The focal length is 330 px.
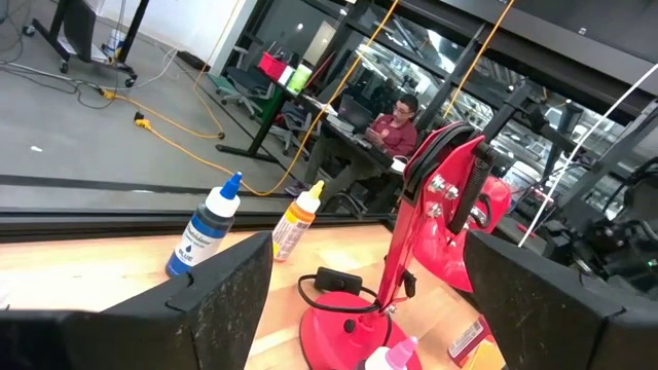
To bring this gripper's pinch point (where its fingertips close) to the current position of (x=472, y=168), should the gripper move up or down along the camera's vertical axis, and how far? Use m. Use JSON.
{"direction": "up", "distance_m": 0.031}

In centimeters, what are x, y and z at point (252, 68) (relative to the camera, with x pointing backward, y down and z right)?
(-345.5, -124.9, -82.7)

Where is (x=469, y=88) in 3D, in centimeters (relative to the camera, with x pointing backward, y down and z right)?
(-298.3, -89.5, 123.8)

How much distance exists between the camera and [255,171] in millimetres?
2816

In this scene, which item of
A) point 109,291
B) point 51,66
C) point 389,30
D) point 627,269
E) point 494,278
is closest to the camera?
point 494,278

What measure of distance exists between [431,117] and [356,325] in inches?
106.62

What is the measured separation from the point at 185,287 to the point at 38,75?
9.883ft

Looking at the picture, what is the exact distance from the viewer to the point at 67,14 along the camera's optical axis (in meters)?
2.382

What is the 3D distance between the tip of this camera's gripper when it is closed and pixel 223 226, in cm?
22.1

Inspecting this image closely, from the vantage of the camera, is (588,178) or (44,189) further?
(44,189)

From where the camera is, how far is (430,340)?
0.488 metres

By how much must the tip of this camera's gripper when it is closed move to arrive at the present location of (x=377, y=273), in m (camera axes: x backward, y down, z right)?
(-0.472, 0.131, 0.070)

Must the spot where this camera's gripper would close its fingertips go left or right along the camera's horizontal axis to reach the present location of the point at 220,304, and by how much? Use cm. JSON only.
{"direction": "left", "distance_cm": 3.4}

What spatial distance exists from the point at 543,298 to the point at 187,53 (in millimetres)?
4220

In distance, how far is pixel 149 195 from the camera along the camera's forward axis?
183.1cm

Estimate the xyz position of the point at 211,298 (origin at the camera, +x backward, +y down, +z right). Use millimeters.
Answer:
(-67, 22, -24)

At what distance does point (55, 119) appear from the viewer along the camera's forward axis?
1.923 m

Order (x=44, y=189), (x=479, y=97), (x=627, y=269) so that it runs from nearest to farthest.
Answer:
1. (x=627, y=269)
2. (x=44, y=189)
3. (x=479, y=97)

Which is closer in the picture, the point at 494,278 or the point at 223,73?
the point at 494,278

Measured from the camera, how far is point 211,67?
3.709 m

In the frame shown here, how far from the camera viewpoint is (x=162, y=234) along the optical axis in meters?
0.353

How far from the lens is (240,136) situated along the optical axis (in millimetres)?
3286

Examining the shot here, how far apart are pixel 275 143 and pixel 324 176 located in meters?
0.970

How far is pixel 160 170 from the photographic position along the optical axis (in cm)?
210.3

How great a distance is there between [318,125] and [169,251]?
2197mm

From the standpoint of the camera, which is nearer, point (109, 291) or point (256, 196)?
point (109, 291)

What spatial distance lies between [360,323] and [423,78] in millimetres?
3194
